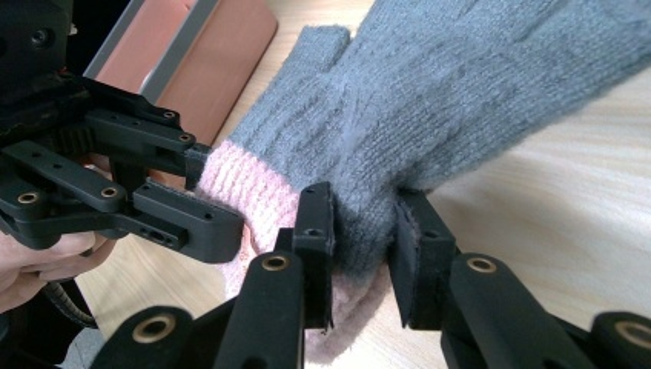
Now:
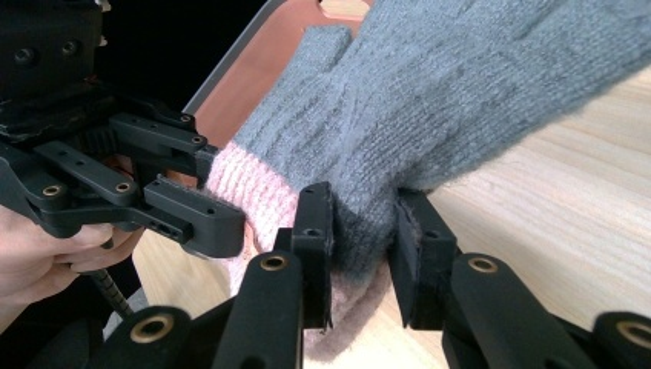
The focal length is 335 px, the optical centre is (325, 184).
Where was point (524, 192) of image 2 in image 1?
hidden
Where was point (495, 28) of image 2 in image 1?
moved
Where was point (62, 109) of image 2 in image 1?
moved
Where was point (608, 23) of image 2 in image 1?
moved
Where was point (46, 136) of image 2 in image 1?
moved
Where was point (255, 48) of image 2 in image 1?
[141, 25]
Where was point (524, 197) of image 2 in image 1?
hidden
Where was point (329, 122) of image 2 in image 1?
moved
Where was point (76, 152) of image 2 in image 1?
moved
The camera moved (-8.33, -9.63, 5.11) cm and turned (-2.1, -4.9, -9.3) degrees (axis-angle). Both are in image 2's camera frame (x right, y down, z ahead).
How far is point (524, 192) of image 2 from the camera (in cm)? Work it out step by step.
Match in image 1: hidden, so can't triangulate
Depth ~ 22.9 cm
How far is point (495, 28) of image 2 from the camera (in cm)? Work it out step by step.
Match in image 1: it moved, so can't triangulate
Depth ~ 8.7 cm
